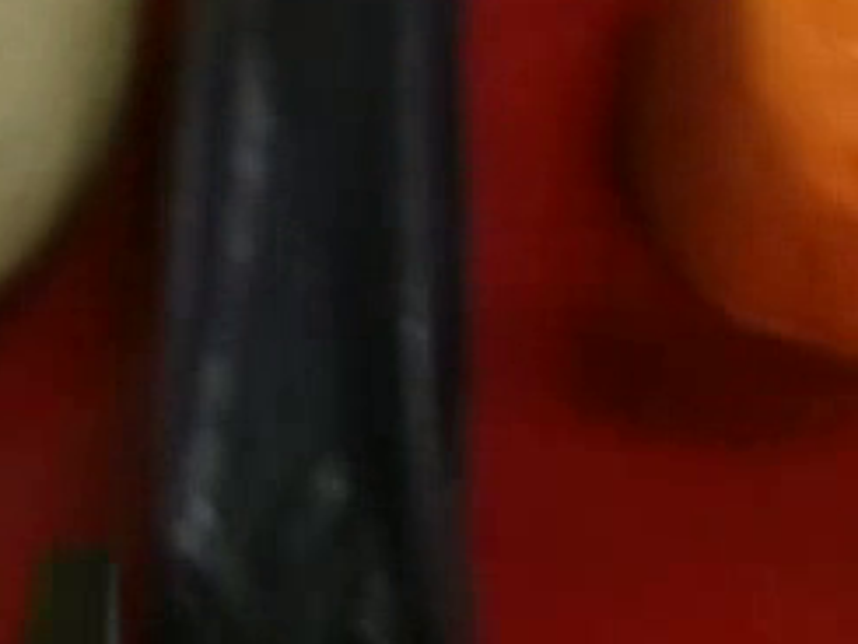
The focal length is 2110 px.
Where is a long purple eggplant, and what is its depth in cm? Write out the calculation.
Location: (309, 561)
Edges: (183, 117), (459, 123)
Apparent span = sqrt((459 - 183)^2 + (123 - 117)^2) = 276 px
Physical span ≈ 3.3 cm
Depth = focal length * physical span / apparent span = 2110 * 3.3 / 276 = 25.2 cm
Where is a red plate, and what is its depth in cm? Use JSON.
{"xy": [768, 579], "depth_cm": 26.0}
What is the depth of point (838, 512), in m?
0.261
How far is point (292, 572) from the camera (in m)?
0.236
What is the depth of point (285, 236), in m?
0.243
